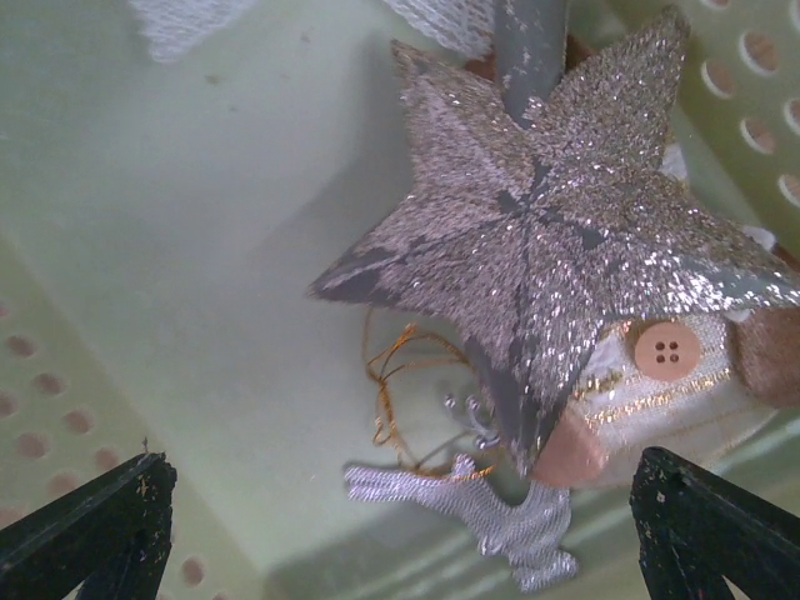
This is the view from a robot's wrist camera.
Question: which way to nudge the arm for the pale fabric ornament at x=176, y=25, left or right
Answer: Left

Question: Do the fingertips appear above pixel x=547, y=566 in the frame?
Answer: Yes

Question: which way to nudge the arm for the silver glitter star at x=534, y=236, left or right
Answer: Right

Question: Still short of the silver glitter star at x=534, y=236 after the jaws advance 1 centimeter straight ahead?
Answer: Yes

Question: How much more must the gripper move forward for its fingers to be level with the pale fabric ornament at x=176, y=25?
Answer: 0.084 meters

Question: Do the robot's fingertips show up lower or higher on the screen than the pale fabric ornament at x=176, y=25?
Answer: Lower

